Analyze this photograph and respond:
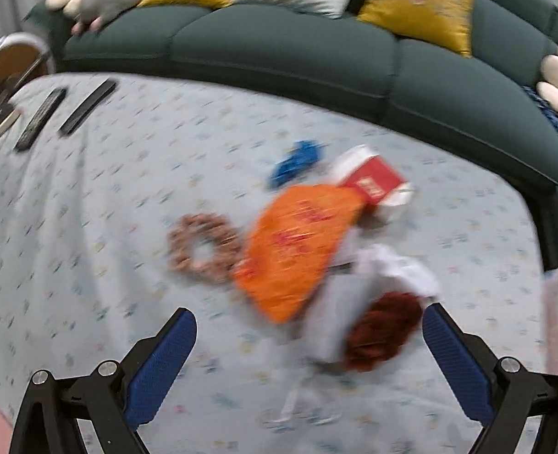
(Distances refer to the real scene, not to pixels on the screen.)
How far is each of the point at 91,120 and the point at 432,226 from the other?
1.846ft

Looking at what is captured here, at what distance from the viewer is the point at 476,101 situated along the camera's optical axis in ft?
2.01

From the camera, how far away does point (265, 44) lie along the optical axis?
2.292ft

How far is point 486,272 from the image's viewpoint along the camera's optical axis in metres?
0.28

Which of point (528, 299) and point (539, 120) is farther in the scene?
point (539, 120)

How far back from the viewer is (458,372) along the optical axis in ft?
0.23

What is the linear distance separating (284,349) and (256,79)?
2.500 ft

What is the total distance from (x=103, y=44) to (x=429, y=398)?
1.35m

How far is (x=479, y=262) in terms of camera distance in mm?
288

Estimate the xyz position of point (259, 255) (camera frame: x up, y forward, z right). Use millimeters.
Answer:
(-26, 251, -18)

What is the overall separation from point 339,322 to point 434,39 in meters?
1.06

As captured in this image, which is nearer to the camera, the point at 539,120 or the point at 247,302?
the point at 247,302

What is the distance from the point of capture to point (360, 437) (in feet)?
0.63

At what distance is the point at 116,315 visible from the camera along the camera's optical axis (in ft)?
0.79

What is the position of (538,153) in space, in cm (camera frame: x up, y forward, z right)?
(23.3, 57.8, 80.5)

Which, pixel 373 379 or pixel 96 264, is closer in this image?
pixel 373 379

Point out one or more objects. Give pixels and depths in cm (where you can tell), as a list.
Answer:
- brownish ring [205, 249]
- orange wrapper [297, 249]: 24.2 cm
- blue scrap [297, 161]: 33.5 cm
- crumpled white tissue [393, 269]: 24.2 cm
- light patterned tablecloth [77, 249]: 27.1 cm
- tipped red-and-white cup [375, 182]: 30.5 cm

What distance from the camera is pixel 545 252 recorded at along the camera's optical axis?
0.70m
